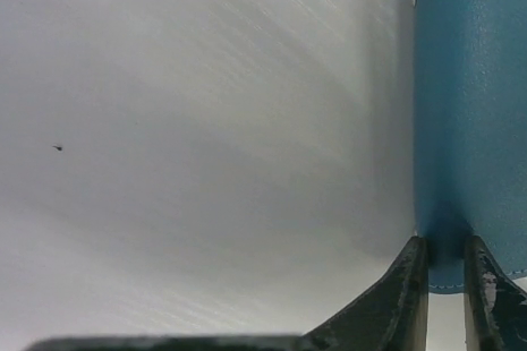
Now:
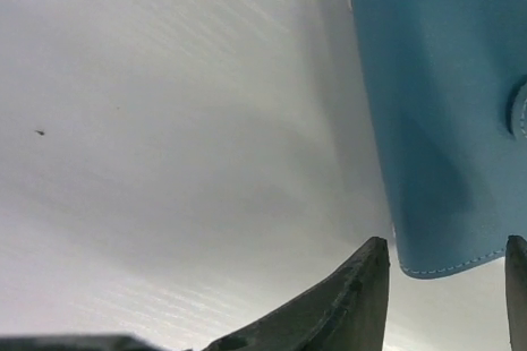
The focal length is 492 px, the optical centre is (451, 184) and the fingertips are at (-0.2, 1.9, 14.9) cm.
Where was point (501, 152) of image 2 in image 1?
out of view
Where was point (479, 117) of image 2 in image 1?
out of view
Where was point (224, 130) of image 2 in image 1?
[249, 149]
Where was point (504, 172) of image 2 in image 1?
out of view
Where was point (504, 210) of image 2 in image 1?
out of view
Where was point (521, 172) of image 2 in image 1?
out of view
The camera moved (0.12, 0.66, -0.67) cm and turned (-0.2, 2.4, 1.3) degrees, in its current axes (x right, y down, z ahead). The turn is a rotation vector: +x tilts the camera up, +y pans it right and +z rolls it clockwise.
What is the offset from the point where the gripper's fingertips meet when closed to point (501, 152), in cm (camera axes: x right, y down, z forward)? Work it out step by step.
In image 1: out of view, so can't triangulate
Depth: about 14.8 cm
Right of the camera = (x - centre x) * depth / focal length = (501 - 451) * 14.8 / 492 = 1.5 cm
Down from the camera = (y - centre y) * depth / focal length = (152 - 184) * 14.8 / 492 = -1.0 cm
Offset = (right, down, depth) - fingertips = (1.5, -1.0, 14.8) - (-0.2, 1.9, 14.9) = (1.7, -2.9, -0.1) cm
Between the fingers? no
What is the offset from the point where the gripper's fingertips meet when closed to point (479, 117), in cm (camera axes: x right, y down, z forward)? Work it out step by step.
In image 1: out of view, so can't triangulate
Depth: about 14.0 cm
Right of the camera = (x - centre x) * depth / focal length = (479 - 451) * 14.0 / 492 = 0.8 cm
Down from the camera = (y - centre y) * depth / focal length = (117 - 184) * 14.0 / 492 = -1.9 cm
Offset = (right, down, depth) - fingertips = (0.8, -1.9, 14.0) - (-0.2, 1.9, 14.9) = (1.0, -3.8, -0.9) cm
Between the fingers? no
